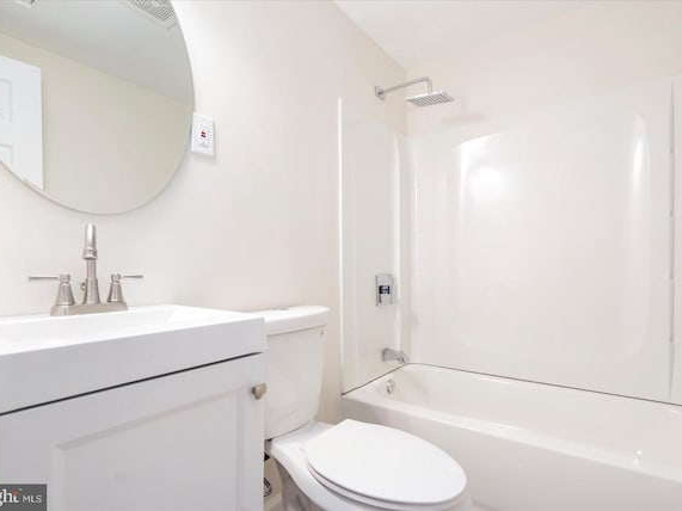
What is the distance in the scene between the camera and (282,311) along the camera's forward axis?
1.39 meters

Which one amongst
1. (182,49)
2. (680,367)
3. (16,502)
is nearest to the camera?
(16,502)

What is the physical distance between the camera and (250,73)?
55.6 inches

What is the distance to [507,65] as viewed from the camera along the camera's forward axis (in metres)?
2.10

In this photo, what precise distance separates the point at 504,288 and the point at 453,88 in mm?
1194

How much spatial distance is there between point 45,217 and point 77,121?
10.3 inches

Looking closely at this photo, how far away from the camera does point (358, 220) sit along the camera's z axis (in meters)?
1.93

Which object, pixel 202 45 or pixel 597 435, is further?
pixel 597 435

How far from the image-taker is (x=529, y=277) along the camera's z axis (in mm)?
1953

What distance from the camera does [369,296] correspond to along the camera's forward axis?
200 centimetres

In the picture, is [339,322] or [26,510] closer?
[26,510]

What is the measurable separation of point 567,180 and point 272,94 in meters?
1.43

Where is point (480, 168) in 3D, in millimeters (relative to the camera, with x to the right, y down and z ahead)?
(764, -473, 2108)

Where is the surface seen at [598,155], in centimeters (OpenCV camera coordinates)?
(120, -46, 178)

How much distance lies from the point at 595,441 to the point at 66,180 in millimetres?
2154

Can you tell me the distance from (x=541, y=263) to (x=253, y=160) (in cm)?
146

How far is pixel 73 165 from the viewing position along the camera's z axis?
979 millimetres

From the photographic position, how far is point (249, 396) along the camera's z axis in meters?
0.85

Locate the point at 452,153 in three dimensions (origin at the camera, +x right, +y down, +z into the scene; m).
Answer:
(0.64, -0.58, 2.21)

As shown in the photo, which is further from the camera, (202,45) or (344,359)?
(344,359)

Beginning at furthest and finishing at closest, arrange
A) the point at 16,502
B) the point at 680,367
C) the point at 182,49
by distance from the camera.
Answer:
the point at 680,367
the point at 182,49
the point at 16,502

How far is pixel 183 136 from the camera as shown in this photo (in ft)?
3.90

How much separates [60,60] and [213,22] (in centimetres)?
50
